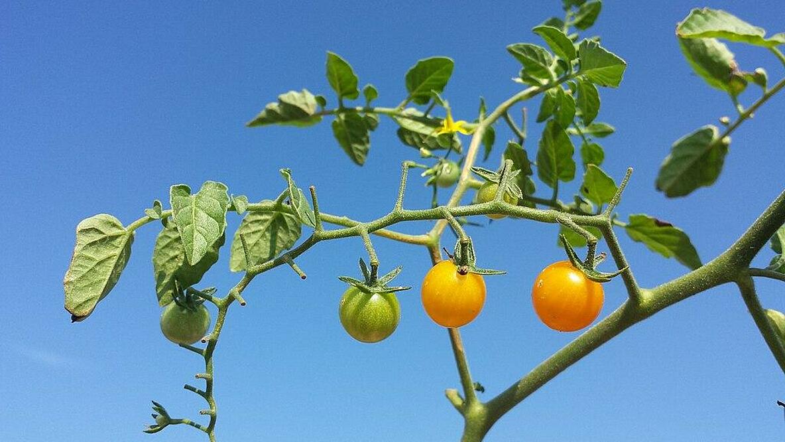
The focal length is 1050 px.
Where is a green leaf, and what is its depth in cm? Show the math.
Location: (95, 263)
Edges: (73, 320), (113, 216)
Span in pixels = sqrt((113 - 73)^2 + (320 - 216)^2) = 111 px
Real span: about 3.1 cm
Distance from the camera = focal length * real span / span in pixels = 1050 * 3.1 / 111 = 29.3 cm
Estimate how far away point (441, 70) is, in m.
0.38
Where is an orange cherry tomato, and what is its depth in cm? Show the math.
Location: (566, 297)
Edges: (536, 279), (597, 316)
Span in pixels = sqrt((597 - 536)^2 + (316 - 279)^2) = 71 px
Real span: about 1.8 cm
Distance from the camera = focal length * real span / span in pixels = 1050 * 1.8 / 71 = 26.6 cm
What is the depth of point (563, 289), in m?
0.27
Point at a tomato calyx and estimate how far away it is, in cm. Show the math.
Location: (374, 280)
Edges: (338, 277), (410, 287)
Span in pixels = sqrt((410 - 338)^2 + (287 - 277)^2) = 73 px
Real span: about 1.9 cm
Distance from the camera = focal length * real span / span in pixels = 1050 * 1.9 / 73 = 27.3 cm
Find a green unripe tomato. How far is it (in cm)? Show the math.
Location: (369, 314)
Edges: (338, 308), (400, 320)
Span in pixels = sqrt((400 - 338)^2 + (320 - 308)^2) = 63 px
Real span: about 1.7 cm
Distance from the camera = focal length * real span / span in pixels = 1050 * 1.7 / 63 = 28.3 cm
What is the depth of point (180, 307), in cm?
30.5
